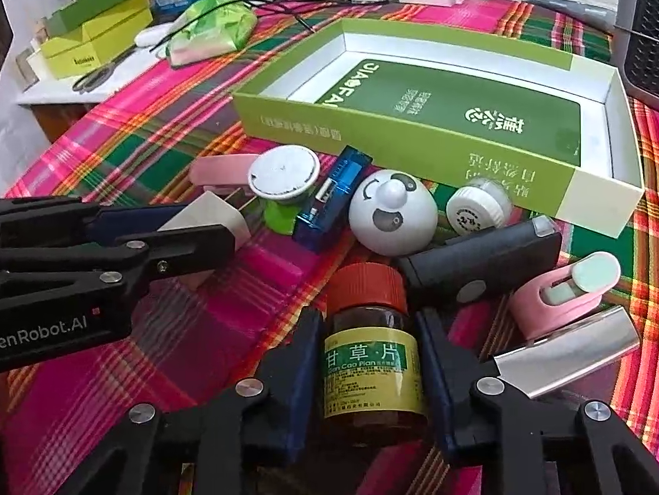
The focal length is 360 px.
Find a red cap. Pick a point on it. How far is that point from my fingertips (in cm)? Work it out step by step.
Where the fingertips would meet: at (367, 327), depth ≈ 12.9 cm
Red cap: at (355, 284), depth ≈ 11.4 cm
Forward = object depth - fingertip depth = 11.4 - 12.9 = -1.5 cm
Right of the fingertips ≈ -0.4 cm
Down from the fingertips ≈ -1.8 cm
Distance = √(forward² + right² + down²) = √((-1.5)² + (-0.4)² + (-1.8)²) = 2.4 cm
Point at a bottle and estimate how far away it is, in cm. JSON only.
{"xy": [372, 378], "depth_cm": 9.0}
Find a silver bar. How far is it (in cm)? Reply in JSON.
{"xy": [597, 340], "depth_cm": 11.4}
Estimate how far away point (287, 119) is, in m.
0.205
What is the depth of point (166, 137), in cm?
25.6
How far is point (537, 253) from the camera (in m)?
0.131
